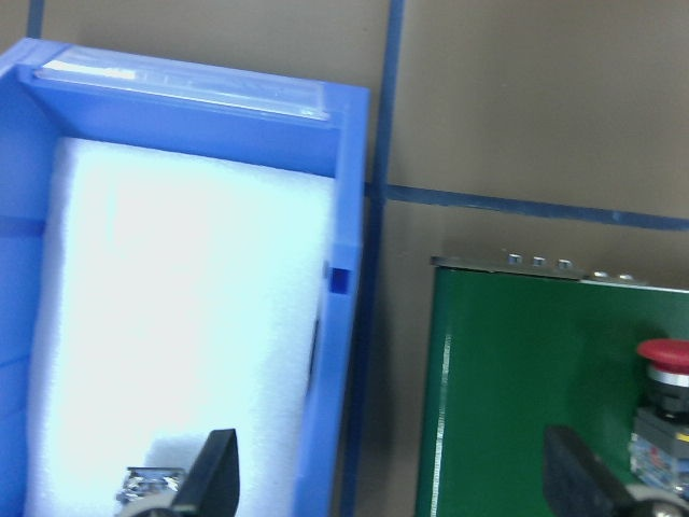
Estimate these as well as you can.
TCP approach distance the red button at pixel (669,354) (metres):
0.092
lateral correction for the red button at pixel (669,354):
right
